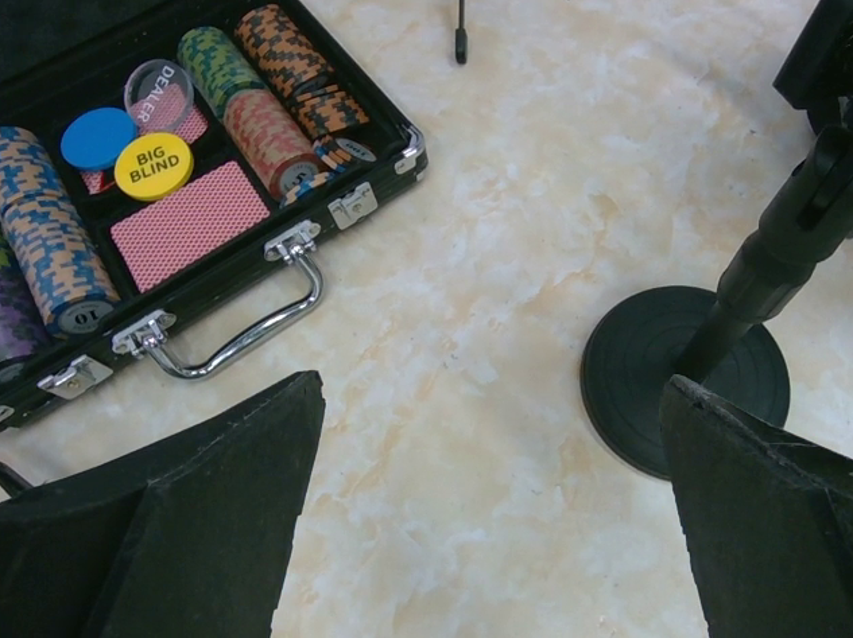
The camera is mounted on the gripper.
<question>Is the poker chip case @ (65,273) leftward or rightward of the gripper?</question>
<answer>Left</answer>
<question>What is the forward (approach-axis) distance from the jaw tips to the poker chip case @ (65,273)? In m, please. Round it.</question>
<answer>0.14 metres</answer>
